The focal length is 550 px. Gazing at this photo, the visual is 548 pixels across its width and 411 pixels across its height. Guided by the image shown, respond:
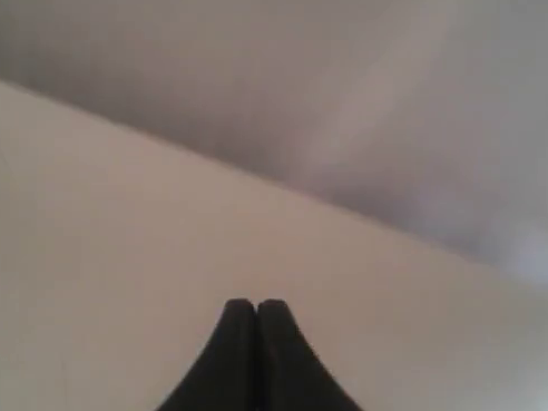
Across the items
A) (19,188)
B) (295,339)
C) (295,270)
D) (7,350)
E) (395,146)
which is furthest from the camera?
(395,146)

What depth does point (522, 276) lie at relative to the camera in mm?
978

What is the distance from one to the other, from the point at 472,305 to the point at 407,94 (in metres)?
0.328

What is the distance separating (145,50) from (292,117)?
0.221 m

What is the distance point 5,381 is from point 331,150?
540mm

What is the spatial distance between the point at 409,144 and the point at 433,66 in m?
0.121

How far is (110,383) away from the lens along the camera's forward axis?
1.480 feet

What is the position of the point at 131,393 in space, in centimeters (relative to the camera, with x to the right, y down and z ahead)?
(-11.7, 15.5, 45.3)

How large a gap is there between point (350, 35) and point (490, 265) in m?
0.492

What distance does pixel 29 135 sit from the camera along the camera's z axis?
670 millimetres

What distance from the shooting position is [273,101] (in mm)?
766

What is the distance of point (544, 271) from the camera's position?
97.6cm

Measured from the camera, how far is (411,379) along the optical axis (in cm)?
63.1

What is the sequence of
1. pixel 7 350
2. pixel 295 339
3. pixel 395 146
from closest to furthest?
pixel 295 339 → pixel 7 350 → pixel 395 146

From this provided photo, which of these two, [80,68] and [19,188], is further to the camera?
[80,68]

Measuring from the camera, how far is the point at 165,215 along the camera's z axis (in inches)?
26.22

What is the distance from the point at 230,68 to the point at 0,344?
452 mm

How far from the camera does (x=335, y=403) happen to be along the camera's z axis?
0.260 ft

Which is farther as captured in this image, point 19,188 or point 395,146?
point 395,146

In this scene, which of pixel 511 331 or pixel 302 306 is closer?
pixel 302 306

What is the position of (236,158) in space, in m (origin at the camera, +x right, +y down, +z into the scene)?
(-0.056, -0.070, 0.814)

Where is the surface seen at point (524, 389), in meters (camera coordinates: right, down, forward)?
(0.314, 0.231, 0.718)

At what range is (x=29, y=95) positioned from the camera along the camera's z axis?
746mm
